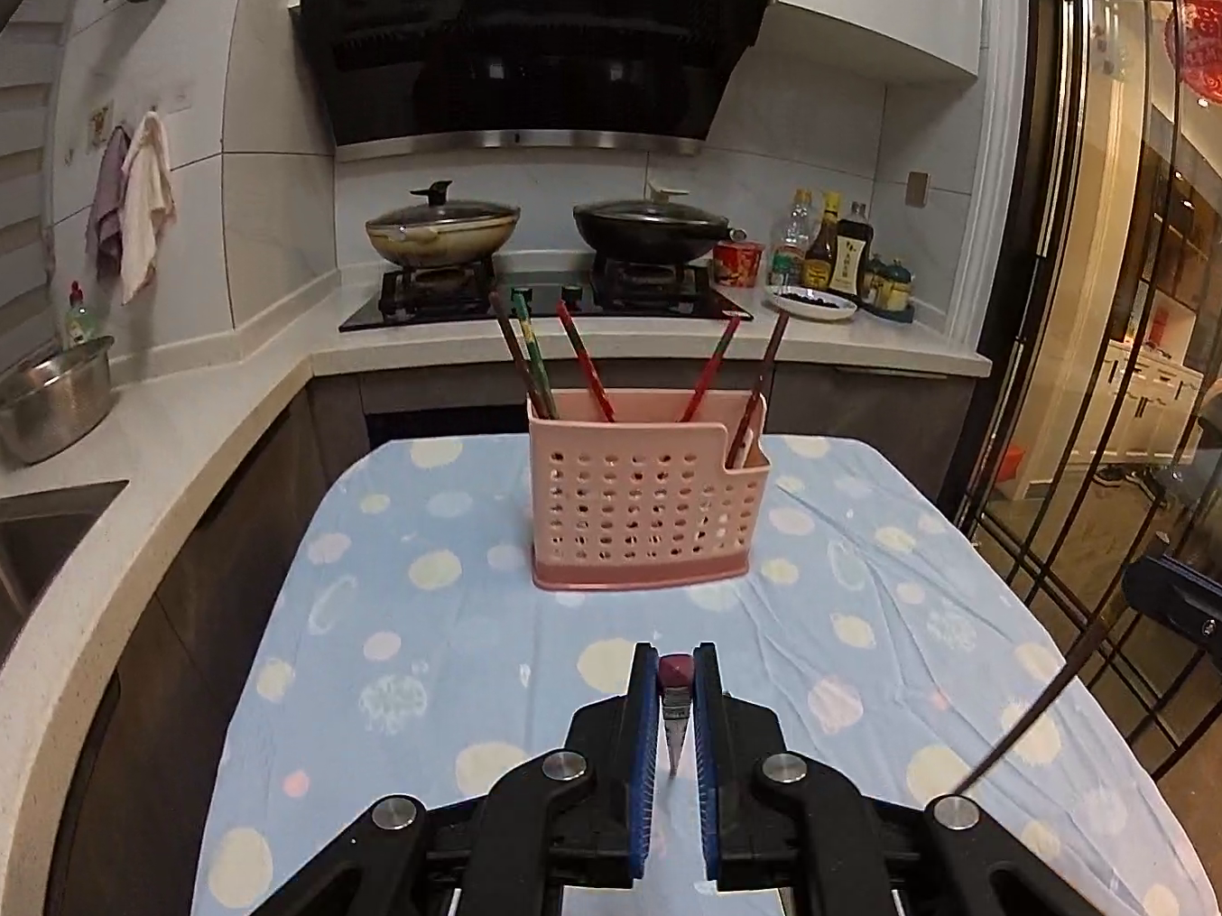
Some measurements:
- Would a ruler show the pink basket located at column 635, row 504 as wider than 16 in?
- Nope
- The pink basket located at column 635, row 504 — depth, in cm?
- 40.8 cm
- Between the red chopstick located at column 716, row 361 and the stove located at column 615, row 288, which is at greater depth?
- The stove
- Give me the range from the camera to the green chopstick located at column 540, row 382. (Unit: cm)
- 39.3 cm
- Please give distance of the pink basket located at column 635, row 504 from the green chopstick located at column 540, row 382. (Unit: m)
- 0.115 m
